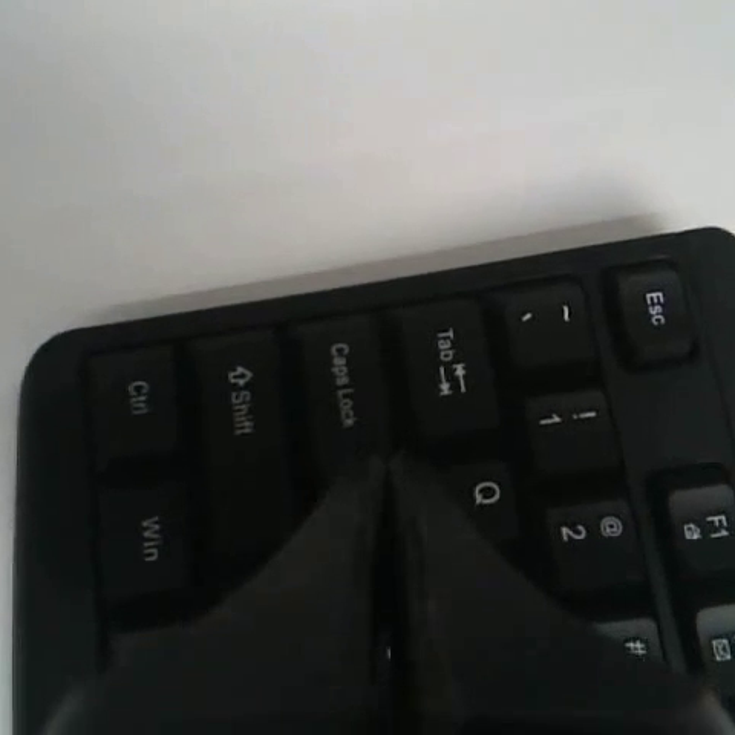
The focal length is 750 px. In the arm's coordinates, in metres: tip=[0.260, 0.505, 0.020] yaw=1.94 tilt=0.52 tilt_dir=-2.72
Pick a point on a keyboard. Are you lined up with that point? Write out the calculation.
Keyboard: at (241, 408)
Going straight down, the gripper lands at: (386, 531)
Gap right in the image ≈ -0.027 m
Gap up in the image ≈ 0.022 m
Image right, in the arm's axes = (cos(yaw), sin(yaw)) = (cos(1.94), sin(1.94)) = (-0.361, 0.933)
Image up, in the arm's axes = (-sin(yaw), cos(yaw)) = (-0.933, -0.361)
Move = gap right × image right + gap up × image up = -0.027 × (-0.361, 0.933) + 0.022 × (-0.933, -0.361) = (-0.011, -0.033) m
Target = tip + move = (0.260, 0.505) + (-0.011, -0.033) = (0.249, 0.472) m
Length of the move = √((-0.011)² + (-0.033)²) = 0.035 m
Lined up (within 0.02 m)? 0.035 ≥ 0.02, so no
